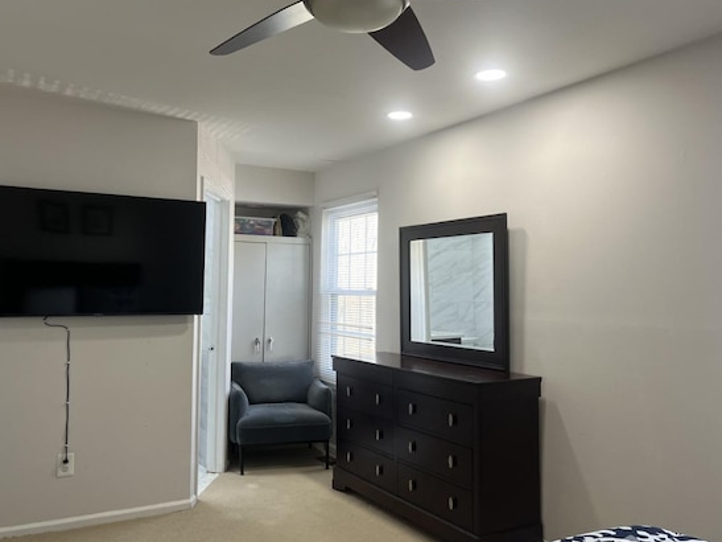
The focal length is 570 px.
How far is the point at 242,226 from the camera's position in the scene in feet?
17.6

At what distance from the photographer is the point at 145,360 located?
12.0 ft

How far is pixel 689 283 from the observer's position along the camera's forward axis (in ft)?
8.73

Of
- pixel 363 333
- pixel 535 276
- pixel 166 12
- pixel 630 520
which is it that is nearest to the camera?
pixel 166 12

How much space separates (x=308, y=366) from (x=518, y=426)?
239 cm

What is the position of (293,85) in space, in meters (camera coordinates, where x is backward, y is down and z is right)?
(-3.16, -1.03, -0.38)

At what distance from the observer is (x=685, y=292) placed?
267 cm

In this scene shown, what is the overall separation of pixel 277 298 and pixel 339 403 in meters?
1.52

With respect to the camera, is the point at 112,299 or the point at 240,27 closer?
the point at 240,27

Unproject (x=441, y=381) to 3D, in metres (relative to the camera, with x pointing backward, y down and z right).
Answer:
(-3.30, 0.63, 0.46)

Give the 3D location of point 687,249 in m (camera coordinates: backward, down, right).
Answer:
(-2.67, -0.10, 1.48)

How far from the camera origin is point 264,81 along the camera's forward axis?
3.10 metres

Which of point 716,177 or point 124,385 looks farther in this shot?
point 124,385

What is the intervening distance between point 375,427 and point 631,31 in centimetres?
269

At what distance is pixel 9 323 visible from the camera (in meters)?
3.29

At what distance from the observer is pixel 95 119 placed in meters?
3.54

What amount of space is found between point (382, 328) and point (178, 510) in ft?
6.44

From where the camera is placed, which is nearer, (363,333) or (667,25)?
(667,25)

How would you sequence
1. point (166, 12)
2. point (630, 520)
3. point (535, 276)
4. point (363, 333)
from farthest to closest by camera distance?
point (363, 333) > point (535, 276) > point (630, 520) > point (166, 12)

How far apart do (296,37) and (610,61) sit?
1539mm

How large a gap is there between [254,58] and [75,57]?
0.88 metres

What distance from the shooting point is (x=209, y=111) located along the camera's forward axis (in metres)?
3.62

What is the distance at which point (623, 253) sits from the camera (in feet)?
9.60
